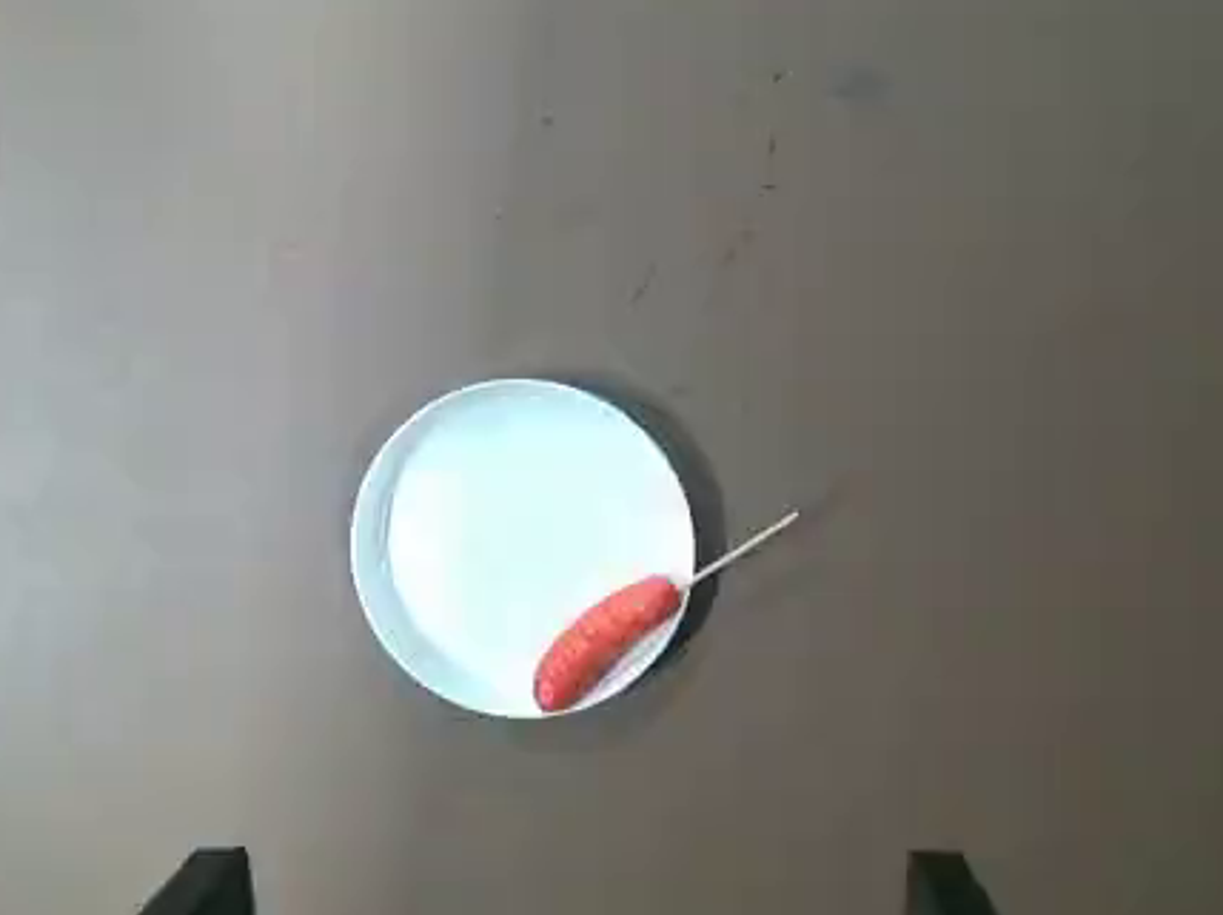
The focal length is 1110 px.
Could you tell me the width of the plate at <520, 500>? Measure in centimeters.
18.0

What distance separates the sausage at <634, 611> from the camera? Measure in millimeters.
576

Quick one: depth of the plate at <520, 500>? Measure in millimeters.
594

